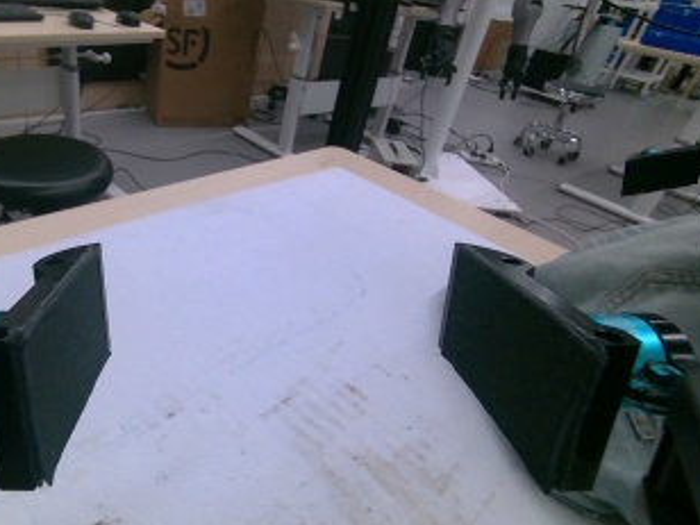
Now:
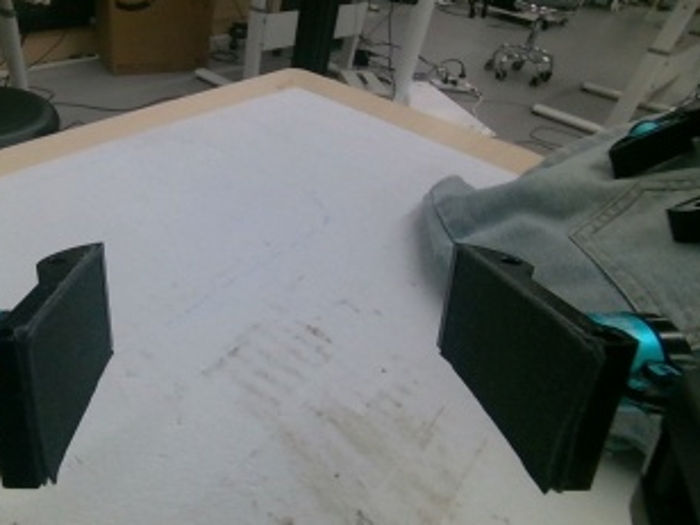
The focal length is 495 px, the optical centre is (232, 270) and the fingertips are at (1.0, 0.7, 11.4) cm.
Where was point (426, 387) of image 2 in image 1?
[444, 444]
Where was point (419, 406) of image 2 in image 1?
[438, 460]
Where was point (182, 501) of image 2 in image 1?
[246, 516]
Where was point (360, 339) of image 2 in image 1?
[390, 399]
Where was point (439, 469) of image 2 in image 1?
[453, 513]
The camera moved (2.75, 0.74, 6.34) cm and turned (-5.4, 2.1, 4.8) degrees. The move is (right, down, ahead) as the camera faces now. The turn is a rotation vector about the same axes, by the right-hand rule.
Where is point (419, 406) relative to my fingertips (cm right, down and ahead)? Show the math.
Same point in image 1: (438, 460)
Lens distortion: small
Corrected for the turn = (438, 460) rotated by (5.4, -2.1, -4.8) degrees = (424, 390)
Shift in y = 390 - 406 = -16 px
Pixels from centre = 390 - 270 = 120 px
Depth = (focal length * move down - pixels from centre * move ahead) / shift = (495 * 0.74 - 120 * 6.34) / (-16) = (366.3 - 760.8) / (-16) = -394.5 / (-16) = 24.7 cm
Right of the camera = (x - centre x) * depth / focal length = (419 - 232) * 24.7 / 495 = 9.3 cm
Down from the camera = (y - centre y) * depth / focal length = (406 - 270) * 24.7 / 495 = 6.8 cm
Offset = (right, down, depth) - fingertips = (9.3, 6.8, 24.7) - (1.0, 0.7, 11.4) = (8.3, 6.1, 13.3) cm
Would the fingertips close on that exact spot? no
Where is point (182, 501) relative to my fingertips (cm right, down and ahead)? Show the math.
Same point in image 1: (246, 516)
Lens distortion: small
Corrected for the turn = (246, 516) rotated by (5.4, -2.1, -4.8) degrees = (245, 459)
Shift in x = 245 - 182 = 63 px
Pixels from centre = 245 - 232 = 13 px
Depth = (focal length * move right - pixels from centre * move ahead) / shift = (495 * 2.75 - 13 * 6.34) / 63 = (1361.25 - 82.42) / 63 = 1278.83 / 63 = 20.3 cm
Right of the camera = (x - centre x) * depth / focal length = (182 - 232) * 20.3 / 495 = -2.1 cm
Down from the camera = (y - centre y) * depth / focal length = (501 - 270) * 20.3 / 495 = 9.5 cm
Offset = (right, down, depth) - fingertips = (-2.1, 9.5, 20.3) - (1.0, 0.7, 11.4) = (-3.1, 8.8, 8.9) cm
Would the fingertips close on that exact spot? no
